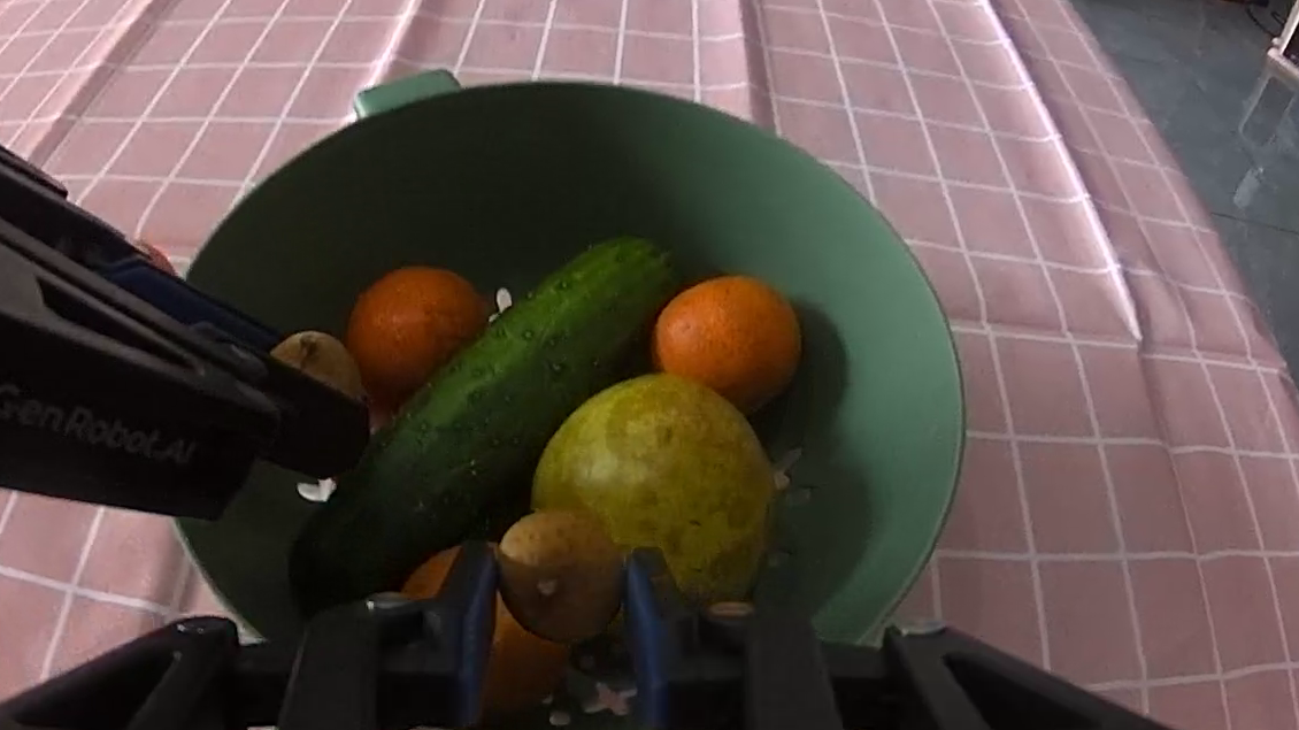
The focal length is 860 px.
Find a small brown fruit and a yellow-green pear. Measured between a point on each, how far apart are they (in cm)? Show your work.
Small brown fruit: at (558, 575), depth ≈ 13.3 cm
Yellow-green pear: at (655, 481), depth ≈ 19.8 cm
Offset across the image ≈ 2.3 cm
Depth offset = 19.8 − 13.3 = 6.5 cm
Distance = √(offset across the image² + depth offset²) = √(2.3² + 6.5²) = 6.9 cm
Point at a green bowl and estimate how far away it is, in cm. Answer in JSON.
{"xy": [897, 325], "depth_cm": 22.2}
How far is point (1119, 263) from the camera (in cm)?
33.2
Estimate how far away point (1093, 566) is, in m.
0.248
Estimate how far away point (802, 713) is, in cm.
7.2
